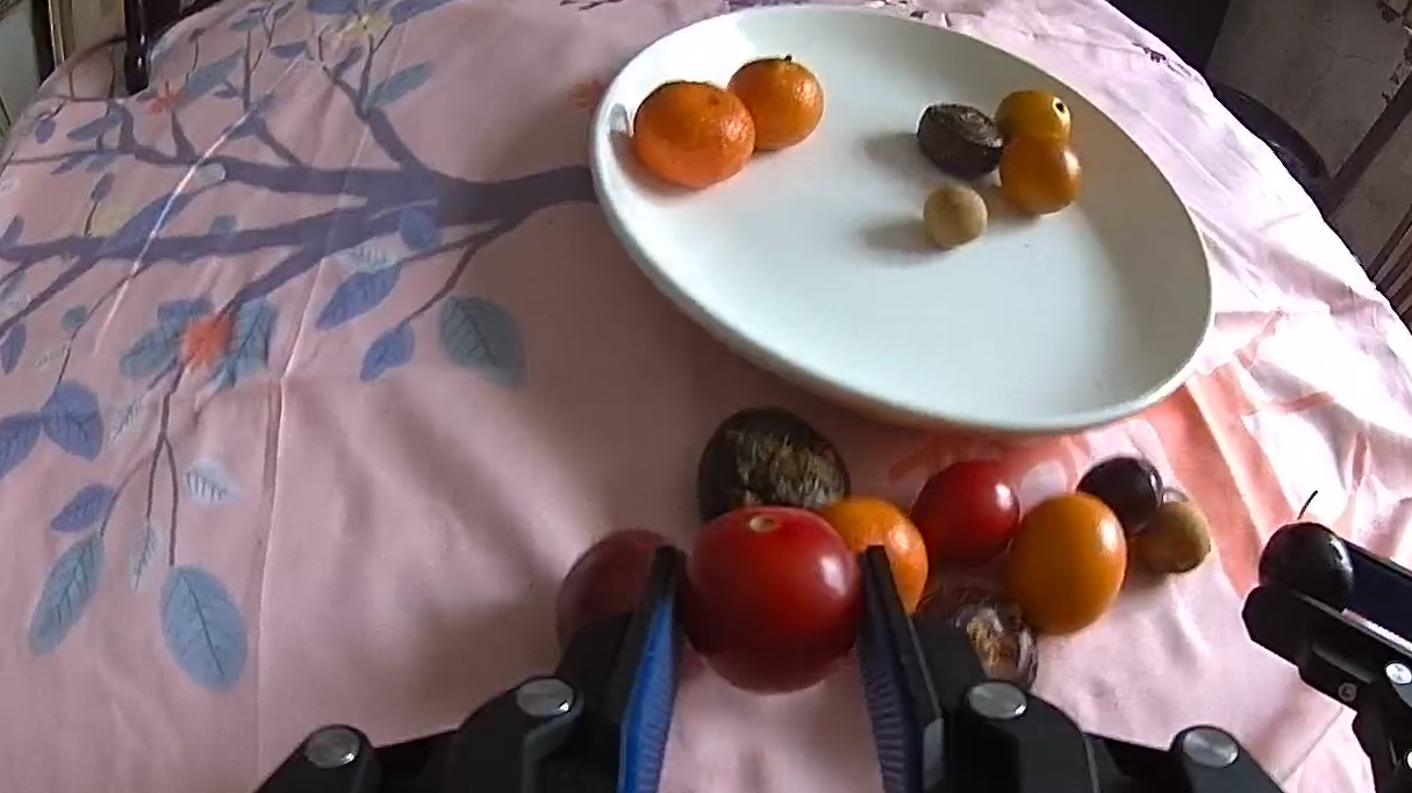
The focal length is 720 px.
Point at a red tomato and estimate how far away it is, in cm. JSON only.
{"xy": [769, 586], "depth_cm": 11.0}
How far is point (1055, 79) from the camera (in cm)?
32.7
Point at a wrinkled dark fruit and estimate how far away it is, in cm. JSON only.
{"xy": [764, 455], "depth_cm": 18.7}
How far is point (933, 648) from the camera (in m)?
0.09
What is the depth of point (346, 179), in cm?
25.7
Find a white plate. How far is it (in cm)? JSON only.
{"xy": [1073, 319], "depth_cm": 26.2}
